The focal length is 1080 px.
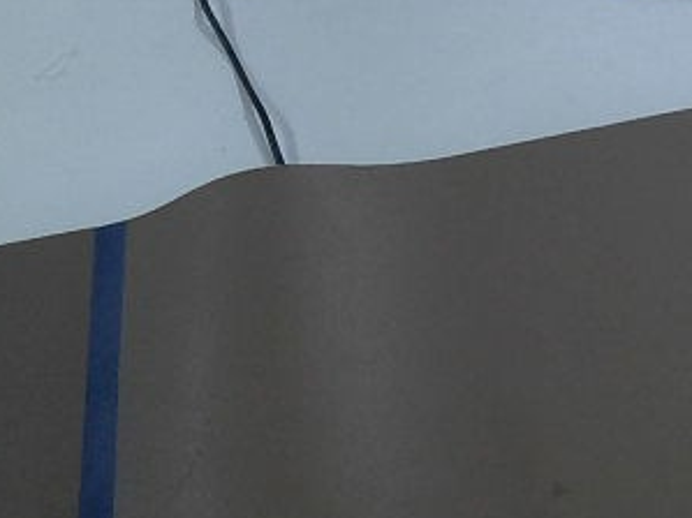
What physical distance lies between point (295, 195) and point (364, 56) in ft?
0.665

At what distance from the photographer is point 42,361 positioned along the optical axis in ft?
1.068

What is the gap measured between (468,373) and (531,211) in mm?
56

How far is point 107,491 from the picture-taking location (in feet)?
0.967

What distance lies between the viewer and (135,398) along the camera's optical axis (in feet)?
1.018

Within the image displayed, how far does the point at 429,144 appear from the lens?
480 millimetres

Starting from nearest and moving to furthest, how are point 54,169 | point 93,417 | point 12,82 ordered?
point 93,417, point 54,169, point 12,82

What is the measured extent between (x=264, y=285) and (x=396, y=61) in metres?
0.224

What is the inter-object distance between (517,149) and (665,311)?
0.241 ft

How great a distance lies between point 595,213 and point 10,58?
370 millimetres

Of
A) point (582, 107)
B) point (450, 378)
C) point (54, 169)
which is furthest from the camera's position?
point (54, 169)

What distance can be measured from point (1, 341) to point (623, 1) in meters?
0.324

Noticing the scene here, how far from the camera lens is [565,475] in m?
0.265

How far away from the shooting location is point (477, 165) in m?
0.329

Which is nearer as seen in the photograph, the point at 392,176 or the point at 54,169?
the point at 392,176

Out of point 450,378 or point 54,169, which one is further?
point 54,169

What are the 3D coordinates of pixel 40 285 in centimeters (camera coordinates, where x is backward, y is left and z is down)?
(-34.2, 9.2, 0.8)

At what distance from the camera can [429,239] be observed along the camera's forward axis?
31.7cm

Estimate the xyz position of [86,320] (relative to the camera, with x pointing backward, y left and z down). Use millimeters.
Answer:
(-330, 76, 18)

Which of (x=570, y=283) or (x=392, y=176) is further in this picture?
(x=392, y=176)

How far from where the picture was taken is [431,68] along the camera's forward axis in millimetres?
508

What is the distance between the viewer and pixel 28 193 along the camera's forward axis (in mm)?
518

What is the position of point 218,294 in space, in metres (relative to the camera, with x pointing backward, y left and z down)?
(-0.324, 0.037, 0.011)
